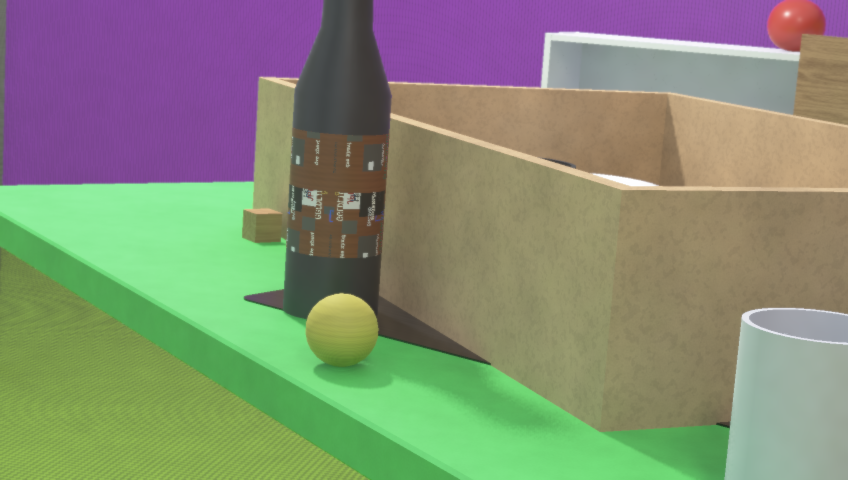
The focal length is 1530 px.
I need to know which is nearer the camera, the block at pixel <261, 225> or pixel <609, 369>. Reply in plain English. That's pixel <609, 369>.
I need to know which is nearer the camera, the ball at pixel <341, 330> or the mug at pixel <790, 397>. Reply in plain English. That's the mug.
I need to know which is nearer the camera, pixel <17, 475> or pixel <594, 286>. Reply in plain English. That's pixel <594, 286>.
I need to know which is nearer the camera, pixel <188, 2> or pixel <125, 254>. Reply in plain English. That's pixel <125, 254>.
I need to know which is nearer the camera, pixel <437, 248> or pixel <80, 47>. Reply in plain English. That's pixel <437, 248>.
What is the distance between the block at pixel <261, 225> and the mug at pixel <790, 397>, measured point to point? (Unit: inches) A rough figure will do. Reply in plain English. Close to 25 in.
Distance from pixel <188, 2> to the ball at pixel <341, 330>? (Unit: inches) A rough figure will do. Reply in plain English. It comes to 131 in.
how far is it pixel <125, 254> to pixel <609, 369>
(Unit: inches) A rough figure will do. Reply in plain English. About 19 in.
